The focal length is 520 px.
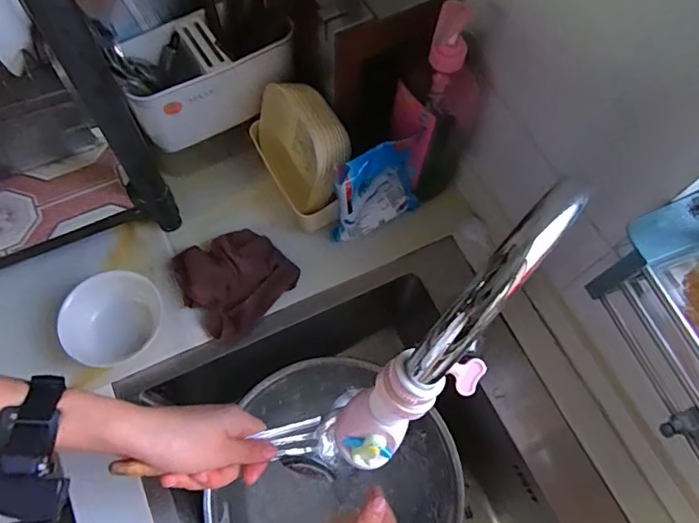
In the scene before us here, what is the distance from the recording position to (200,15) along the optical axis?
60.9cm

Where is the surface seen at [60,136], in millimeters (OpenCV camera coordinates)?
(-347, -151, 627)

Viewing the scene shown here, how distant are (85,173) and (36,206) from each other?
64 millimetres

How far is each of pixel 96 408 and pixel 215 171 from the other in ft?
1.322

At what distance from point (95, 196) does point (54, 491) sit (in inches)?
13.02

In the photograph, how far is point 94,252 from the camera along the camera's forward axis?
64.3 centimetres

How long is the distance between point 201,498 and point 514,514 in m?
0.414

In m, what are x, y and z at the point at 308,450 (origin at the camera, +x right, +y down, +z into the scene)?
(-0.037, 0.172, 0.472)

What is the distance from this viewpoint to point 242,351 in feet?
2.048

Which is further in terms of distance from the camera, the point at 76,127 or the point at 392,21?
the point at 76,127

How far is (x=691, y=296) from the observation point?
430 millimetres

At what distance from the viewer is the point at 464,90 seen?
562 millimetres

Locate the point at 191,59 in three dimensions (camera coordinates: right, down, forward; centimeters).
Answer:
(-18.7, -23.9, 61.9)

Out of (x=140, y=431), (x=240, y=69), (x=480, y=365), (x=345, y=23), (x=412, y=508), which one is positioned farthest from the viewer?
(x=412, y=508)

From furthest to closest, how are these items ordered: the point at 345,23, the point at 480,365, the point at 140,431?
the point at 345,23
the point at 140,431
the point at 480,365

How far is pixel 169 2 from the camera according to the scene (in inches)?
24.07

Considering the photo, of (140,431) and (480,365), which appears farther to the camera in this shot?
(140,431)

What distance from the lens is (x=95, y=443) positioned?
0.366m

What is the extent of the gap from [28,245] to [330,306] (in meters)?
0.341

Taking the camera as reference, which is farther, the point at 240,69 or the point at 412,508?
the point at 412,508

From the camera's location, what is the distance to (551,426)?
815 millimetres

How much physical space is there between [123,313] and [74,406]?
25.4cm

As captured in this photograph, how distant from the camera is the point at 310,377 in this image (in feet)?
2.264
